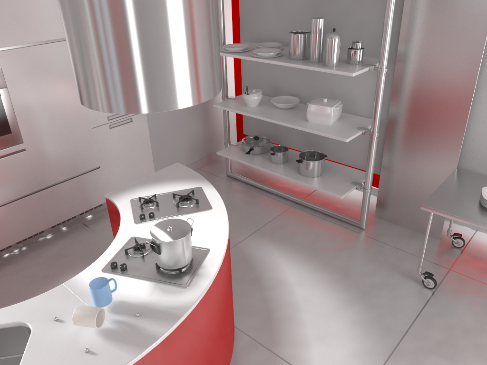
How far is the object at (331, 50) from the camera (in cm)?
317.8
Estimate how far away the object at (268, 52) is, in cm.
364.1
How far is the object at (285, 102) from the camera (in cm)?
397.8
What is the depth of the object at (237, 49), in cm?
388.4
